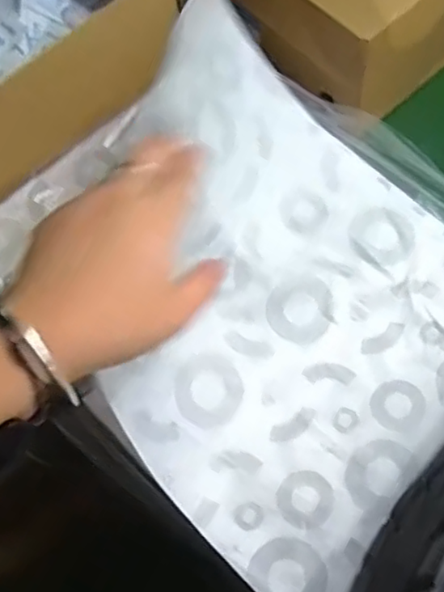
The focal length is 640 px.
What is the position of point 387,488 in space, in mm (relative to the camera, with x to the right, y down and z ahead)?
(107, 125, 393)

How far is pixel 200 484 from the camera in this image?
0.40m

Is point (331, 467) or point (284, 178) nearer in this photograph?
point (331, 467)

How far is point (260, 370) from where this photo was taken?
428mm

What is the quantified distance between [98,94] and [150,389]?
0.23 metres

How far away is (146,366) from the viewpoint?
1.276 feet

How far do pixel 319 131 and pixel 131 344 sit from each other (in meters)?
0.26

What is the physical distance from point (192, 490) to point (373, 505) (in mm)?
116

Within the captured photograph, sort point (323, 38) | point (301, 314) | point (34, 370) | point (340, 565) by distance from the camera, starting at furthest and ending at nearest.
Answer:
point (323, 38)
point (301, 314)
point (340, 565)
point (34, 370)

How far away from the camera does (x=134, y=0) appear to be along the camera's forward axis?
0.46 meters

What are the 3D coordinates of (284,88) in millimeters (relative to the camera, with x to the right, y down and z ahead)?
(48, -151, 482)

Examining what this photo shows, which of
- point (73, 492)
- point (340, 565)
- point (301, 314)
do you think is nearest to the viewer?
point (340, 565)

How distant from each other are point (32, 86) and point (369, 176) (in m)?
0.24

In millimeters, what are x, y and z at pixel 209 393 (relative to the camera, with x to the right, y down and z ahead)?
(-7, 65, 415)

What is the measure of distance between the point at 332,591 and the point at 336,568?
0.01 m

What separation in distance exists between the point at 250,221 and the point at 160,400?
0.14 metres

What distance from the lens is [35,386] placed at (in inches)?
10.89

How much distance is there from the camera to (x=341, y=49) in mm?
489

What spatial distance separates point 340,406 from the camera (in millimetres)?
419

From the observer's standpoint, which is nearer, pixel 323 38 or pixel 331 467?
pixel 331 467

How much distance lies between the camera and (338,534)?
386 mm

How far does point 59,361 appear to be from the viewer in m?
0.28

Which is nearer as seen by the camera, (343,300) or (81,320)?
(81,320)
